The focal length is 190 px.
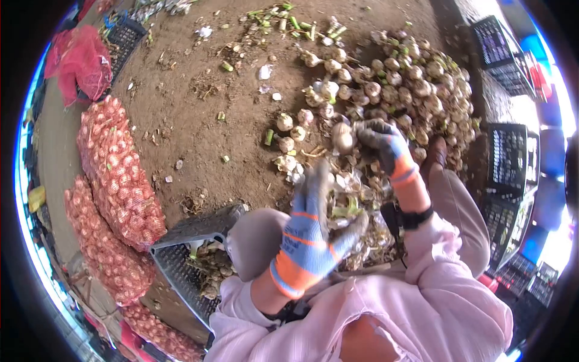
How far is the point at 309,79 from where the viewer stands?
585 millimetres

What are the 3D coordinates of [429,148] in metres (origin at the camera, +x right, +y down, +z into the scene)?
(0.510, -0.119, 0.572)

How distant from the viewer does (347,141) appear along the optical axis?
288 mm

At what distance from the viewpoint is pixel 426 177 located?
58.8 cm

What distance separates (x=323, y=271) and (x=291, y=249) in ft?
0.148

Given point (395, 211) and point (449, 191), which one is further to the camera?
point (449, 191)

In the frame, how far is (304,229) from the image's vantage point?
7.70 inches

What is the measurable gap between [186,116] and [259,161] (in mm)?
320

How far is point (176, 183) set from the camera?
0.595 m

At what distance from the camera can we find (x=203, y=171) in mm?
591

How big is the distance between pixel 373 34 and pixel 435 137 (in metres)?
0.452

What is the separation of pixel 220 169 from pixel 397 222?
21.52 inches

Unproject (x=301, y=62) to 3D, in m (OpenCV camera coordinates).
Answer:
(0.012, -0.404, 0.549)

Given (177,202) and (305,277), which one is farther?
(177,202)

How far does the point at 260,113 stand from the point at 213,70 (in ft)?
0.815

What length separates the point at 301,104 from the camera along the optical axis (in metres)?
0.564

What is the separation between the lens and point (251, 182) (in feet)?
1.971

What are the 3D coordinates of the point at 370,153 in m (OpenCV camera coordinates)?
(0.132, -0.047, 0.315)

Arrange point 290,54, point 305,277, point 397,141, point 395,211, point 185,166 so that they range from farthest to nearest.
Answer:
1. point 185,166
2. point 290,54
3. point 395,211
4. point 397,141
5. point 305,277

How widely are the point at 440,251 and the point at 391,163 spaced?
0.599ft

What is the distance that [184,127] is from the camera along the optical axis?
0.549 metres

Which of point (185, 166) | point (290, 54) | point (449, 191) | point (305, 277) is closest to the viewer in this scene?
point (305, 277)
